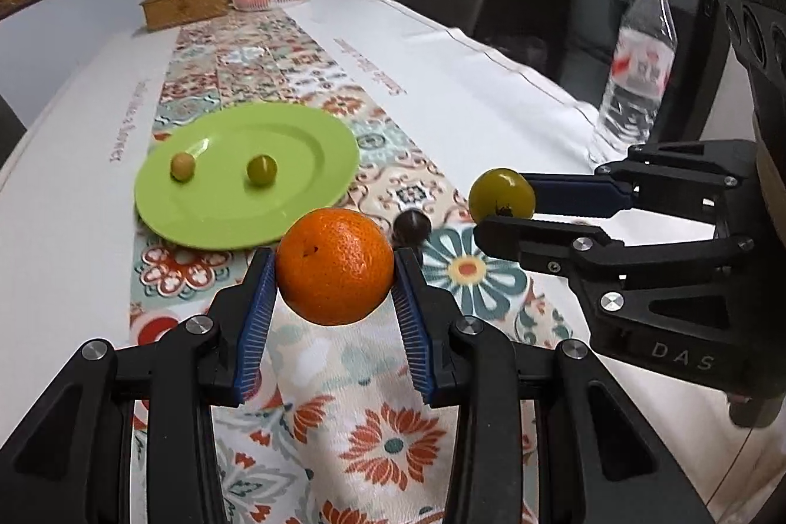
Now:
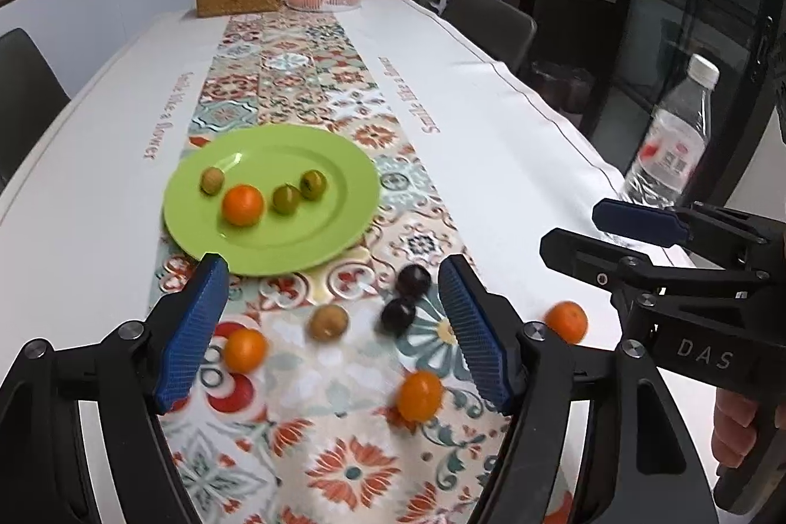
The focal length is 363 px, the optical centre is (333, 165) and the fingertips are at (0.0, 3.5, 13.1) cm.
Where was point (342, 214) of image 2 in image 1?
[323, 178]
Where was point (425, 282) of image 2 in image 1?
[425, 227]
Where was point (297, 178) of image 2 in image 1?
[271, 151]
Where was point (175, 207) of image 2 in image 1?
[148, 199]
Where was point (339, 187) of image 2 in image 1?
[315, 154]
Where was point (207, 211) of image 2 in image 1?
[181, 197]
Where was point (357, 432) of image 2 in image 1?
[388, 398]
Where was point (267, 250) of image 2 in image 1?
[250, 222]
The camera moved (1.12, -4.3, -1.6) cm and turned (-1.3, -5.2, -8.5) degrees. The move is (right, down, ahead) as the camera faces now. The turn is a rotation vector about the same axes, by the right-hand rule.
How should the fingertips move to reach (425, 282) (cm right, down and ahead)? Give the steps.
Same point in image 1: (425, 227)
Lens distortion: too large to triangulate
Depth ≈ 27.4 cm
Right of the camera ≈ 7.4 cm
Down from the camera ≈ 9.4 cm
Offset = (right, down, depth) − fingertips = (7.4, 9.4, 27.4) − (0.0, 3.5, 13.1) = (7.4, 5.9, 14.3) cm
Would closing now pinch that exact spot? no
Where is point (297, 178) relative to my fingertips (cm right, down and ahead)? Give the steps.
Same point in image 1: (271, 151)
Lens distortion: small
With the camera's turn undone = (271, 151) rotated by (1.3, 5.2, 8.5) degrees = (308, 136)
Parallax in y = 136 − 178 = -42 px
Pixels from centre = 136 − 165 = -29 px
Depth = (focal length × move down − pixels from centre × move ahead) / parallax = (363 × (-4.3) − (-29) × (-1.6)) / (-42) = (-1560.9 − 46.4) / (-42) = -1607.3 / (-42) = 38.3 cm
Right of the camera = (x − centre x) × depth / focal length = (297 − 333) × 38.3 / 363 = -3.8 cm
Down from the camera = (y − centre y) × depth / focal length = (178 − 165) × 38.3 / 363 = 1.4 cm
Offset = (right, down, depth) − fingertips = (-3.8, 1.4, 38.3) − (0.0, 3.5, 13.1) = (-3.8, -2.1, 25.2) cm
Would closing now pinch that exact spot? no
